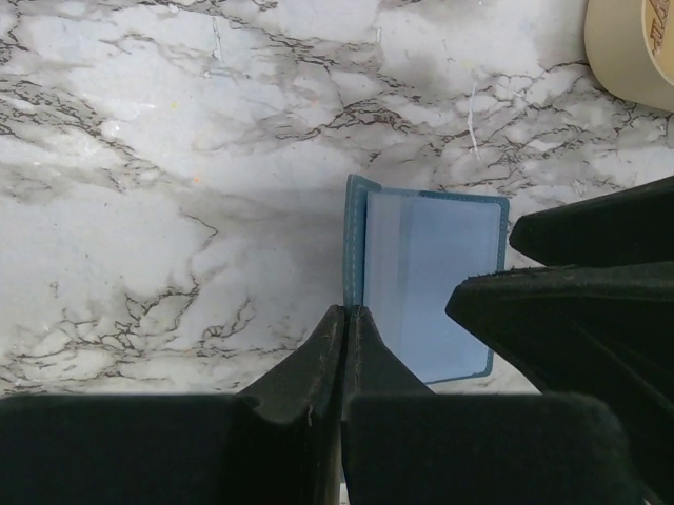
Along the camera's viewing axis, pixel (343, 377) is 9.4 centimeters out.
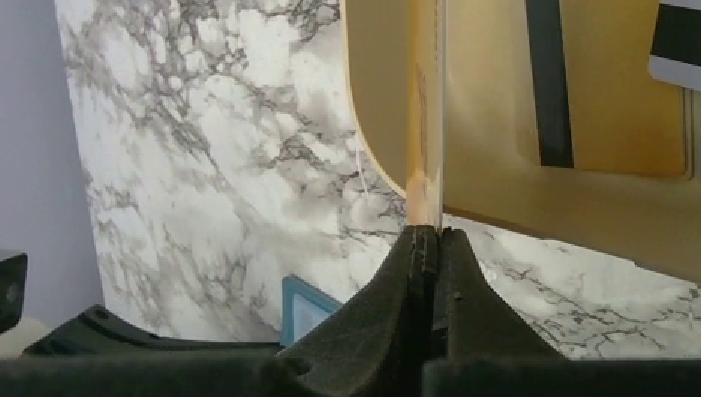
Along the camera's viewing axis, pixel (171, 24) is 44.9 centimeters out.
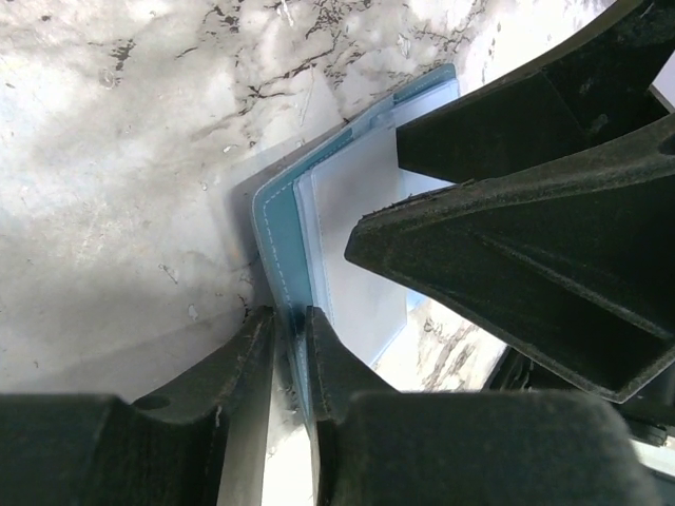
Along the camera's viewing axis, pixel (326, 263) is 16.1 centimeters out.
